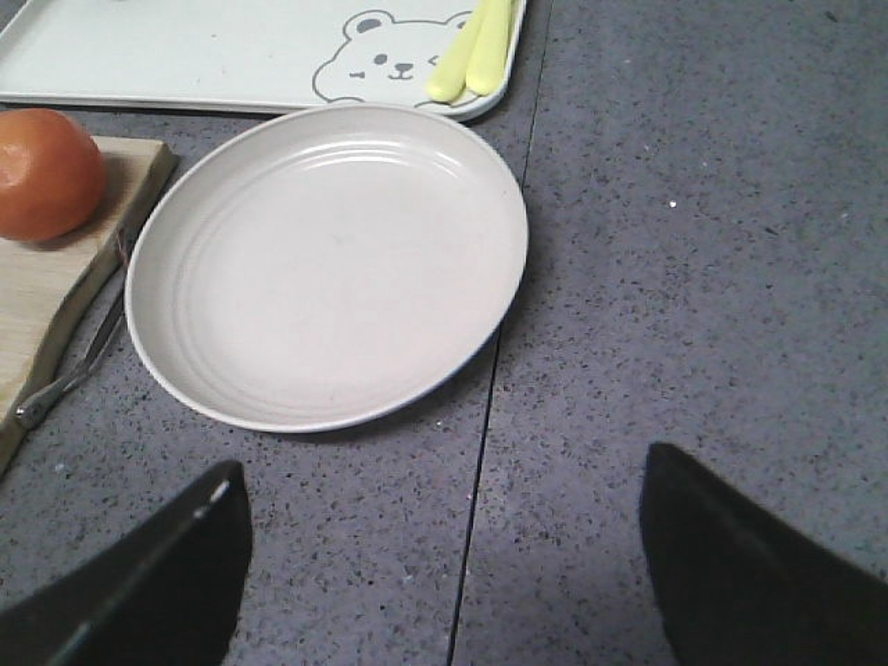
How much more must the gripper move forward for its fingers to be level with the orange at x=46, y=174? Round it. 25 centimetres
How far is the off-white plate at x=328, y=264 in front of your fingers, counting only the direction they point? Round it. 24 centimetres
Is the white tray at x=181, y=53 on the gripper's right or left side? Left
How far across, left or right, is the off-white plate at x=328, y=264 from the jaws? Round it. Left 6 centimetres
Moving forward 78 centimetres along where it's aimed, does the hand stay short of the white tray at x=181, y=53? No
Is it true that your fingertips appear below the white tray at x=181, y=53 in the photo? Yes
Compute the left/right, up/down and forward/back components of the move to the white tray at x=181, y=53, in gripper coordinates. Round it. Left 18 centimetres, up 8 centimetres, forward 41 centimetres
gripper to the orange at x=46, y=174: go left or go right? Left
